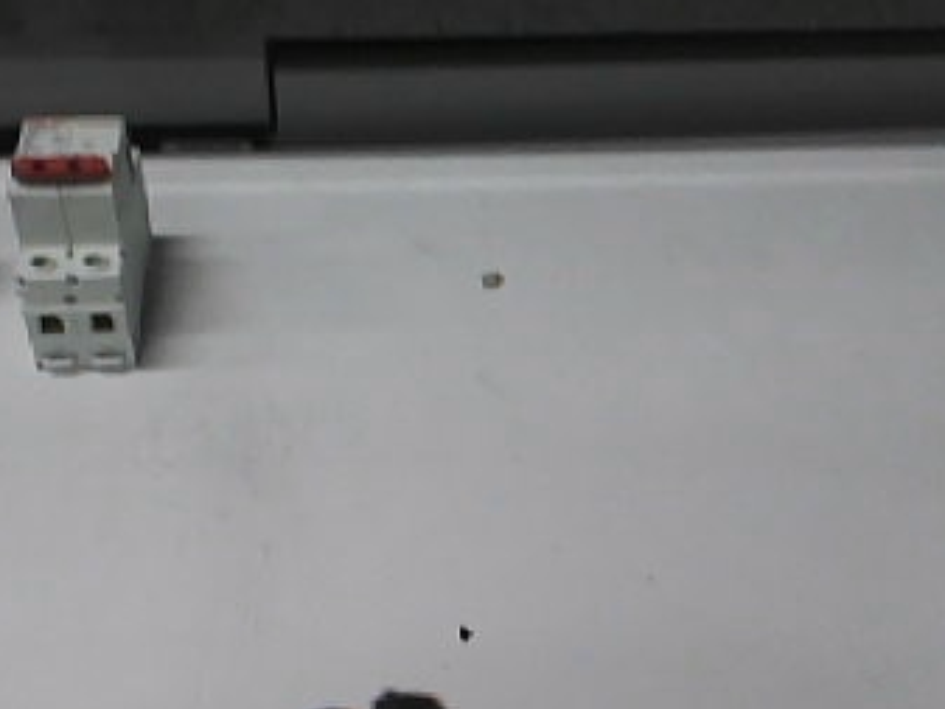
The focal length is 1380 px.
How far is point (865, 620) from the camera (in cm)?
40.3
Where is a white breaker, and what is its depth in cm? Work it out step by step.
Position in the image: (74, 172)
Edge pixels: (70, 120), (94, 368)
Size in the image = √((94 − 70)² + (368 − 120)²) = 249 px
Real size ≈ 8.4 cm
Depth = focal length × real size ÷ size in the image = 1380 × 8.4 ÷ 249 = 46.6 cm
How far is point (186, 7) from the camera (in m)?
0.516
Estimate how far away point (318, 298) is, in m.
0.509
